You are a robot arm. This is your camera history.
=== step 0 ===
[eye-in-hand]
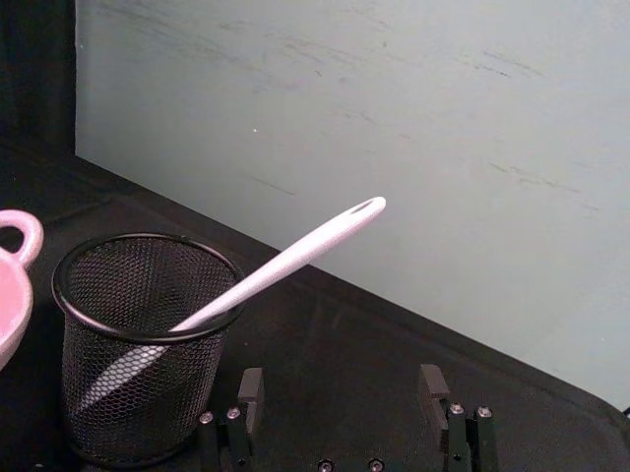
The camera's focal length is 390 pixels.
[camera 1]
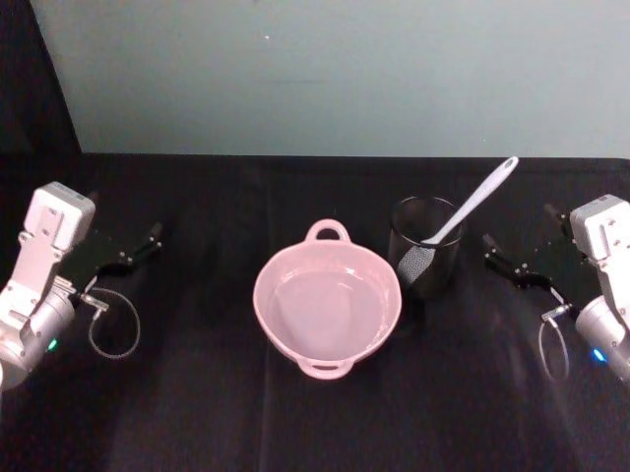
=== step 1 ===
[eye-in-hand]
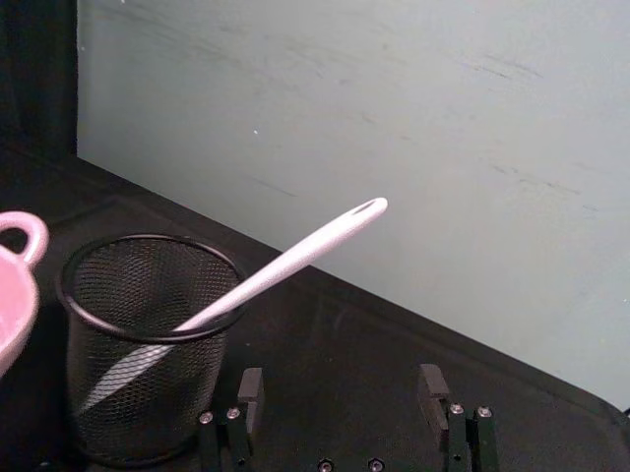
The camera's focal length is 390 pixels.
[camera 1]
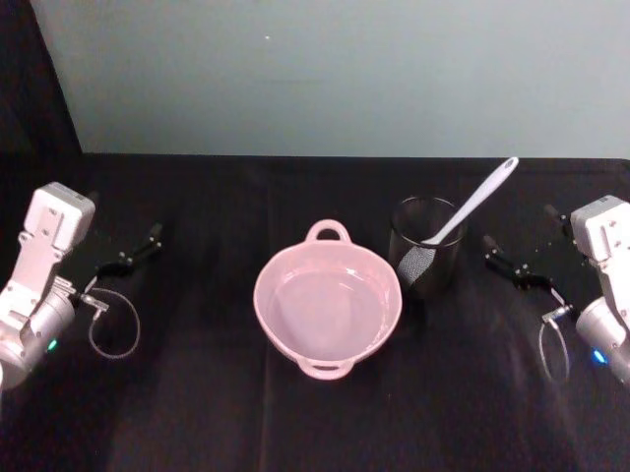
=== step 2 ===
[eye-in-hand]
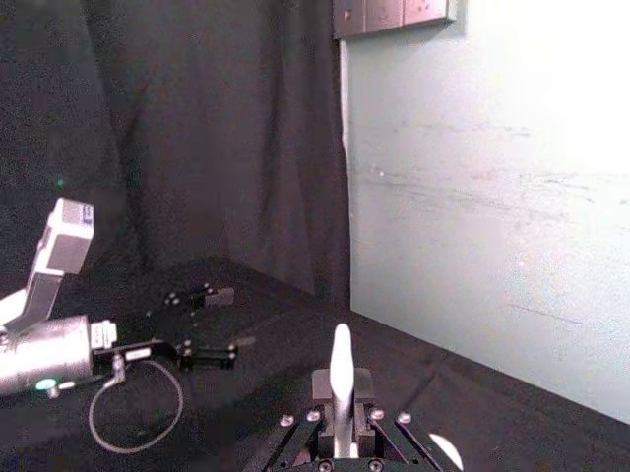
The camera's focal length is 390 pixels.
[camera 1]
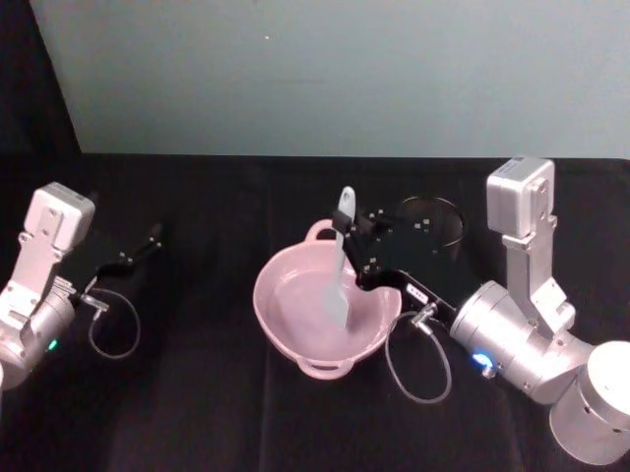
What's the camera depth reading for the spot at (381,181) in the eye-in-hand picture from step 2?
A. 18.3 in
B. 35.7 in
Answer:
B
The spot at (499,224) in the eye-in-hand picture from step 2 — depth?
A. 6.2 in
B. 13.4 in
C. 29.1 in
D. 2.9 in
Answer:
C
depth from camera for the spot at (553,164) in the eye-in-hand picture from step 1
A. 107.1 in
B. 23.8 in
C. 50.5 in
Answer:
B
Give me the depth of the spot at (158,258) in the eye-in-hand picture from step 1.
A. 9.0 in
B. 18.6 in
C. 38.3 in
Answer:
A
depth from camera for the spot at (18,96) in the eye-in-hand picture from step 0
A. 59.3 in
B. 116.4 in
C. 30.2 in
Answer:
C
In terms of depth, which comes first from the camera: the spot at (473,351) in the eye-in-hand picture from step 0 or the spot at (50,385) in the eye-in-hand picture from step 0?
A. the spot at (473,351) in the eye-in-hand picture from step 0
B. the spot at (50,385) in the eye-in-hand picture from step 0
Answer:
B
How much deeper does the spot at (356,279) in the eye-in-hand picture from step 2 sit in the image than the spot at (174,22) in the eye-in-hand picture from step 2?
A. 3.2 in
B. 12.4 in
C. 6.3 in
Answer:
B
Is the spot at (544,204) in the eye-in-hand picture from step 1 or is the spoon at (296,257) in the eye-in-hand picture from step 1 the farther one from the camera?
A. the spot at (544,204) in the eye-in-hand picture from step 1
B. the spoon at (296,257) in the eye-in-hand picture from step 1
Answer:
A
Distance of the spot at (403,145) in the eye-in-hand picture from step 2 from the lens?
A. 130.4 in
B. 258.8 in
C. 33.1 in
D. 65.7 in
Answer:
C
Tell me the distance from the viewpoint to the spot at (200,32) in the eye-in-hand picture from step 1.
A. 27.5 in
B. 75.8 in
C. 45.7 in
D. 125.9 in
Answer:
A
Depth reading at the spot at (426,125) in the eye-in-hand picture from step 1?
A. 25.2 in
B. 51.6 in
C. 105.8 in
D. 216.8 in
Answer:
A
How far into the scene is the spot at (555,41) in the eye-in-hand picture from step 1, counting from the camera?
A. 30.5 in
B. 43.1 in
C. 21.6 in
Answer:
C
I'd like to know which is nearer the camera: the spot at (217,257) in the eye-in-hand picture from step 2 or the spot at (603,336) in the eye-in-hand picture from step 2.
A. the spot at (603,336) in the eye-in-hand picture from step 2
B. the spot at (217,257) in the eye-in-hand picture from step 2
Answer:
A
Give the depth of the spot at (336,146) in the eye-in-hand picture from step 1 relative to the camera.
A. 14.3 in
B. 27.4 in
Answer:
B
